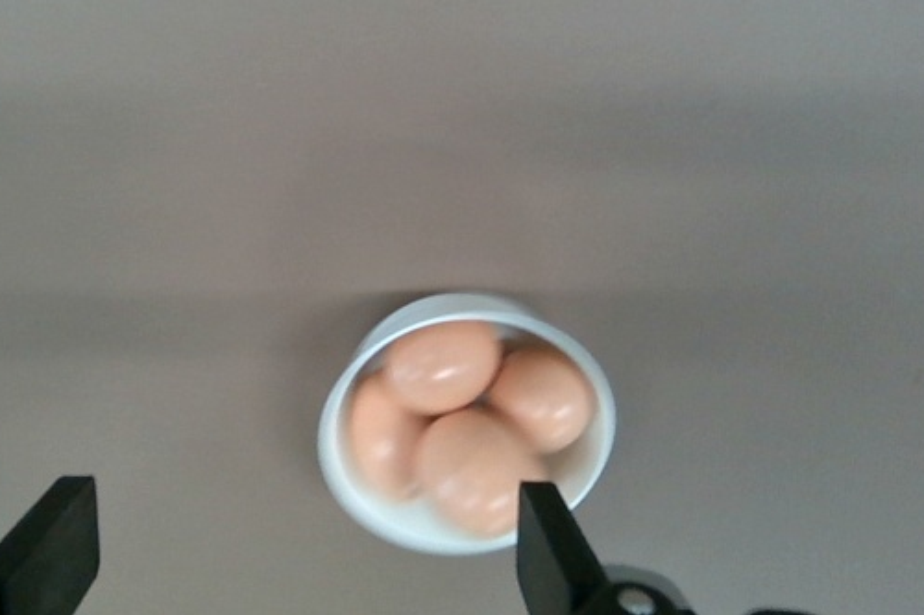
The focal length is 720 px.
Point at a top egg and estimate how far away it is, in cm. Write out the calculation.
Position in the image: (440, 366)
Edges: (433, 325), (454, 409)
Span in pixels = √((454 − 433)² + (409 − 325)²) = 87 px
Actual span ≈ 3.5 cm
Depth = focal length × actual span / span in pixels = 720 × 3.5 / 87 = 29.0 cm
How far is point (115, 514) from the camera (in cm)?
36.1
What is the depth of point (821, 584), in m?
0.370
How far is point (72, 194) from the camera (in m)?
0.303
